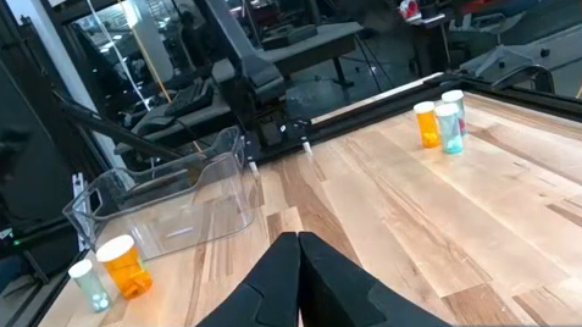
the point at x=299, y=269 camera distance (centimeters) ... 8.1
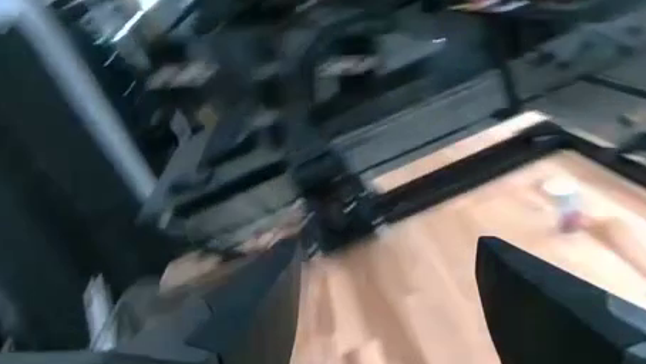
the point at x=475, y=103 camera distance (centimeters) ... 333.5
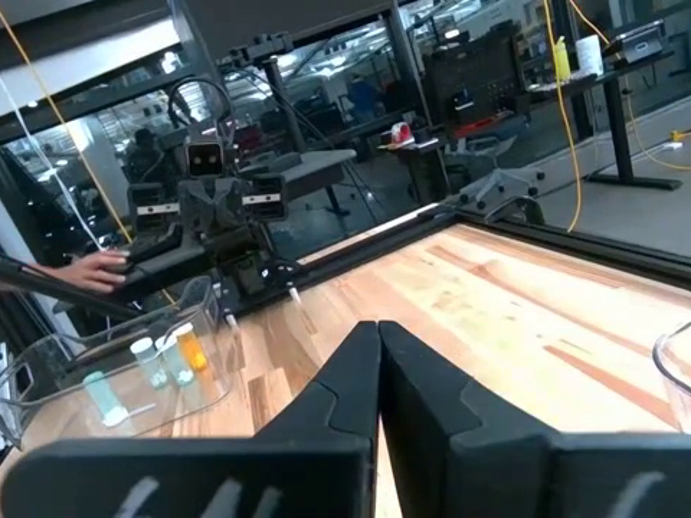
the point at x=641, y=210 camera distance (centimeters) ... 271.2
